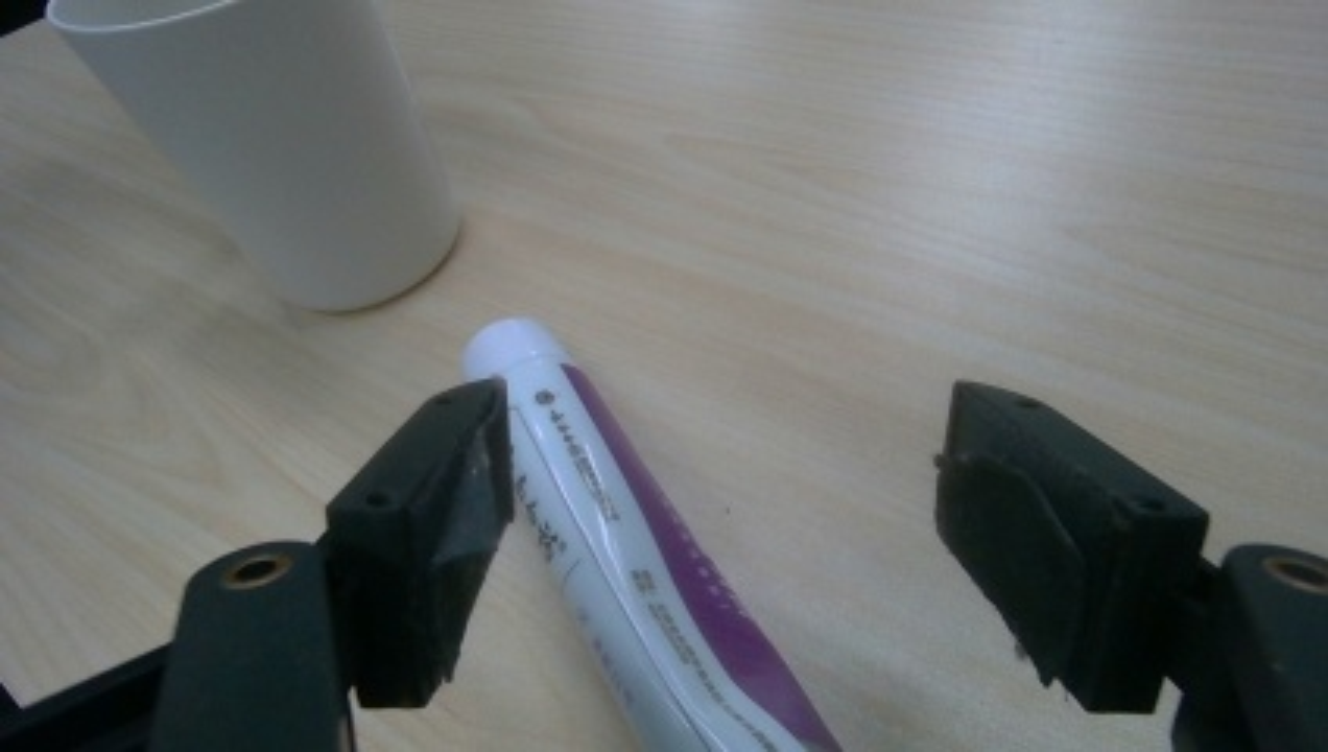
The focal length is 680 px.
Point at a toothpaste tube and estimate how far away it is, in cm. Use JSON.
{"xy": [706, 694], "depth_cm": 11.1}
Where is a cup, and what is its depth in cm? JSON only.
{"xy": [261, 86], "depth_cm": 16.8}
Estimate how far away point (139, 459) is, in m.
0.200
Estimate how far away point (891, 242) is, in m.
0.218
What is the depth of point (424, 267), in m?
0.231
